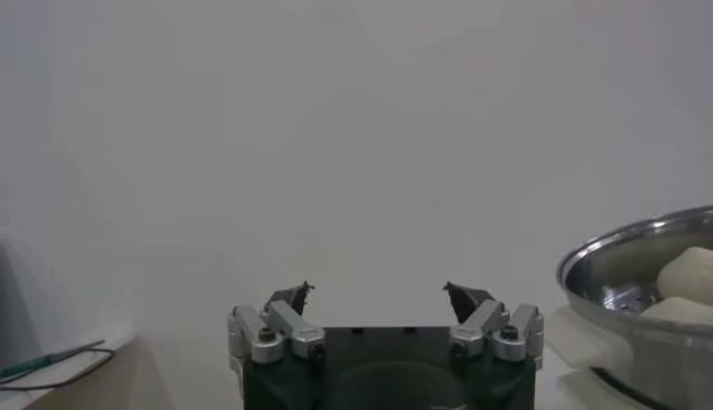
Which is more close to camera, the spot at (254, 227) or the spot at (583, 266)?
the spot at (583, 266)

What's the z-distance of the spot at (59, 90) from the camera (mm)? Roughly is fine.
586mm

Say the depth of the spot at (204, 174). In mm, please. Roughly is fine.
598mm

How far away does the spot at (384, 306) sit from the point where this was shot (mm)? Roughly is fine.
622mm

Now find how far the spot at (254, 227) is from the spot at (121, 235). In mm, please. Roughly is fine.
229mm

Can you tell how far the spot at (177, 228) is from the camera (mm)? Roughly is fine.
612mm

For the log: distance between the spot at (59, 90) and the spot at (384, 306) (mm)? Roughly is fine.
638mm

